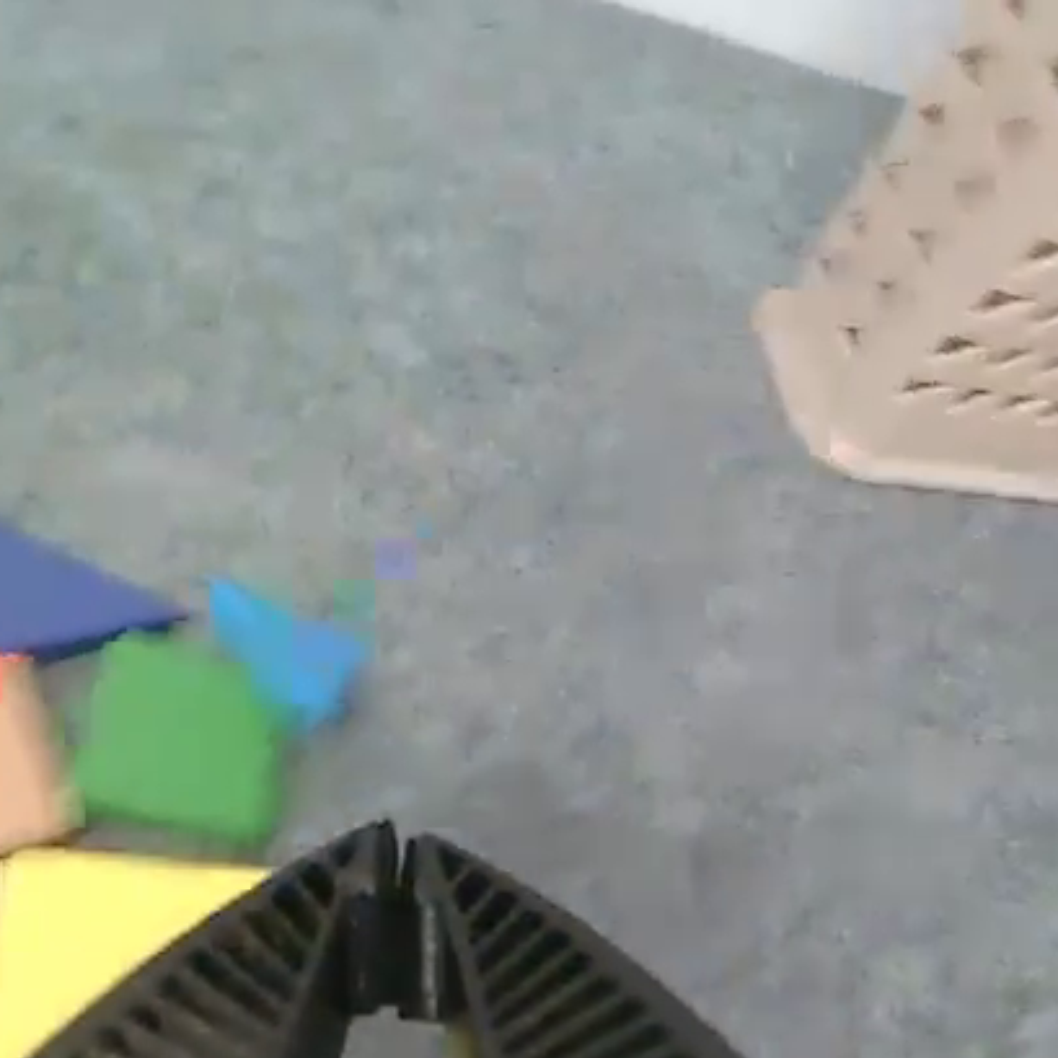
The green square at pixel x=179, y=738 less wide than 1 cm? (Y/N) N
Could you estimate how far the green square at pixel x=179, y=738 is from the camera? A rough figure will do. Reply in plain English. From the viewpoint of this photo, the green square at pixel x=179, y=738 is 21 cm away.
